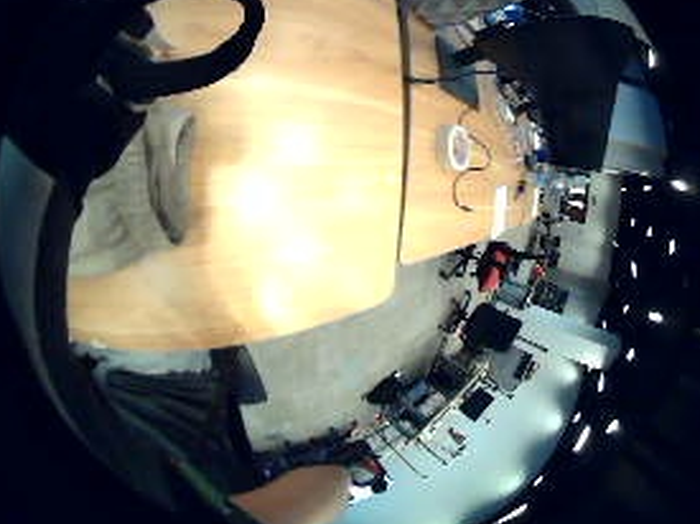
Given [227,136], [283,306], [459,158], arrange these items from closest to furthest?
[227,136], [283,306], [459,158]

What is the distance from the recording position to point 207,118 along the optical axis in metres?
0.13

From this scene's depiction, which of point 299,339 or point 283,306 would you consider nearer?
point 283,306

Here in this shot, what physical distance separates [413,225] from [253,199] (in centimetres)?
32.8

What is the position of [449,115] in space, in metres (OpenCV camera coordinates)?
(0.262, -0.355, 0.376)

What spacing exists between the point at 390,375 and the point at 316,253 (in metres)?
2.39

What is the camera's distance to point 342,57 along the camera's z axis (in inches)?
6.57

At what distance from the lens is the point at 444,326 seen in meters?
2.47

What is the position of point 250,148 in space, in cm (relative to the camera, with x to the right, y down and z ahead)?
(-10.5, -11.6, 16.7)

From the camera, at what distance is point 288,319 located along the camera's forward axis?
0.27m

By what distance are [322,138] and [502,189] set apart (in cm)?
83.7

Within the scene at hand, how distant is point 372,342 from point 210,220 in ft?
5.94

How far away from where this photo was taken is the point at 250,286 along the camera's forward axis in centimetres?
22.7

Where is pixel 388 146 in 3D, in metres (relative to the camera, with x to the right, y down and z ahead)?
(0.060, -0.169, 0.256)

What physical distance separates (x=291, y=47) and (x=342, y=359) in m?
1.87

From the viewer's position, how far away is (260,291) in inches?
9.31

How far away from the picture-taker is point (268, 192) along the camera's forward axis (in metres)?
0.20

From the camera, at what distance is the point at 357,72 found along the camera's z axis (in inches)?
7.34

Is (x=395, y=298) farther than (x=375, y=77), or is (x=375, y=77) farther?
(x=395, y=298)

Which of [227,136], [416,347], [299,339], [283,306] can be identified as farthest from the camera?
[416,347]

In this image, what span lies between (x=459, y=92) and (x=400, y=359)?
2.41 meters

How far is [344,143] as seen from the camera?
221 millimetres

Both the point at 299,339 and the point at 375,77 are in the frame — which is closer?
the point at 375,77
